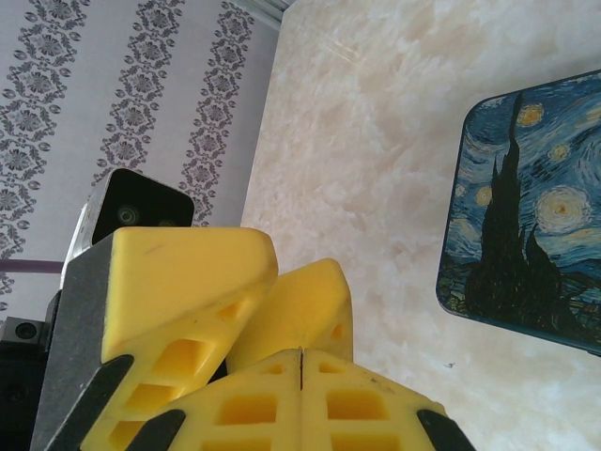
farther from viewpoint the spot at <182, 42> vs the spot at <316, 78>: The spot at <182, 42>.
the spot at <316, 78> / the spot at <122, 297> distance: 524 mm.
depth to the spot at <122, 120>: 606 mm.
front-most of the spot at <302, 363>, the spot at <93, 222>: The spot at <302, 363>.
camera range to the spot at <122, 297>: 77 mm.
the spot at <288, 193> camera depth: 537 mm.
